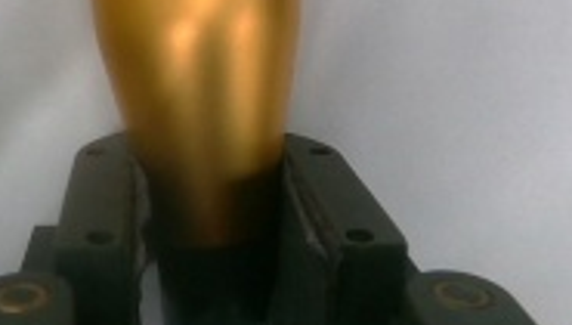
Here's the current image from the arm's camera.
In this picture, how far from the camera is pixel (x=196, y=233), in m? about 0.078 metres
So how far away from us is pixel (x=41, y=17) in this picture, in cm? about 9.6 centimetres
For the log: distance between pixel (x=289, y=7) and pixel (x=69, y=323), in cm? about 4.1 centimetres
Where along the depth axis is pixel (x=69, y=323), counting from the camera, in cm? about 6.2 centimetres
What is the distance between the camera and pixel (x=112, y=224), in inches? about 2.7 inches
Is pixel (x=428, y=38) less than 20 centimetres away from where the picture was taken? yep
